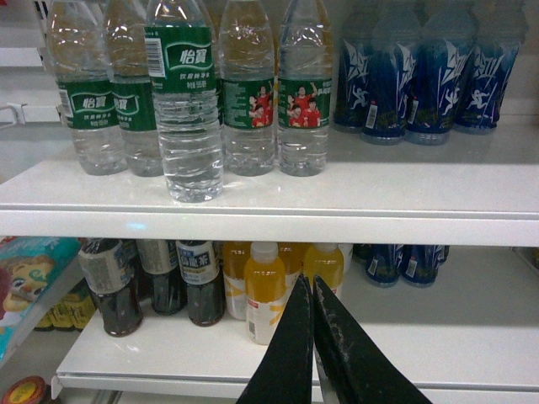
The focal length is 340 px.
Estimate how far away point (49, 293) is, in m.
0.57
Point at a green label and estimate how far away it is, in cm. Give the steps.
Location: (304, 98)
Edges: (279, 103), (329, 103)
Size in pixels = 329 - 279 = 50 px
Physical size ≈ 5.8 cm
Distance from the camera = focal length × physical size / size in pixels = 340 × 5.8 / 50 = 39.4 cm
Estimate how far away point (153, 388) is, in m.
0.52
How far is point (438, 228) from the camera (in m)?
0.35
